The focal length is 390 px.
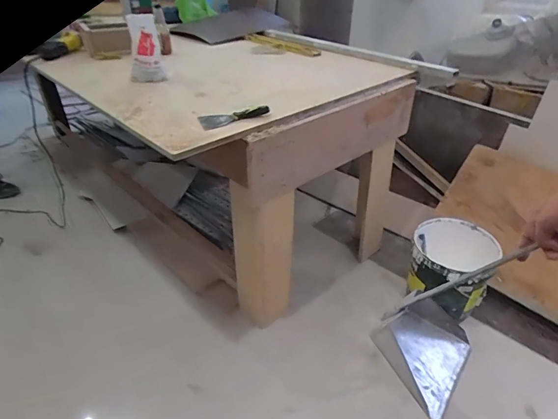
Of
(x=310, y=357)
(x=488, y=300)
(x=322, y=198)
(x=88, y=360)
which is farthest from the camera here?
(x=322, y=198)

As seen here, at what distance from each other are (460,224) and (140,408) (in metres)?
1.33

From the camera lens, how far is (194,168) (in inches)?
92.39

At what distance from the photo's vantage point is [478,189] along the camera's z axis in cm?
175.4

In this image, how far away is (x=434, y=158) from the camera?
6.861 ft

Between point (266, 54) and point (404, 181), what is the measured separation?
924 millimetres

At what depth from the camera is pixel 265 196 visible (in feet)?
3.76

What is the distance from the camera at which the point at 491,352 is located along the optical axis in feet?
4.67

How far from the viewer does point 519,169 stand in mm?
1711

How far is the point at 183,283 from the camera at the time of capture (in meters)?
1.54

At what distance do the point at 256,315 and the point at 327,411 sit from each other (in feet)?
1.36

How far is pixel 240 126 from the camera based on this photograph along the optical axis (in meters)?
1.03

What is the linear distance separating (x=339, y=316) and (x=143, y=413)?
0.76 meters

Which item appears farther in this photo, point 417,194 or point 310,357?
point 417,194

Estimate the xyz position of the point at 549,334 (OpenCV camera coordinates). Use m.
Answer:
(1.024, 0.471, 1.480)

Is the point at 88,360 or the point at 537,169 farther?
the point at 537,169

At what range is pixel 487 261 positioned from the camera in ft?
4.72

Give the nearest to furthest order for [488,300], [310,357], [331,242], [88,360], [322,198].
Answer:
[88,360]
[310,357]
[488,300]
[331,242]
[322,198]

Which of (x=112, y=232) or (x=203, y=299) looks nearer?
(x=203, y=299)

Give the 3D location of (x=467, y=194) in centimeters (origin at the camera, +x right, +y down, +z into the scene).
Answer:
(84.7, -6.7, 176.1)

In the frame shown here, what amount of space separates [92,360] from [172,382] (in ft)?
0.90

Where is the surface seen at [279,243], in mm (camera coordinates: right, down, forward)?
(1, 121, 1387)

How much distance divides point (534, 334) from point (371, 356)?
64.6 cm
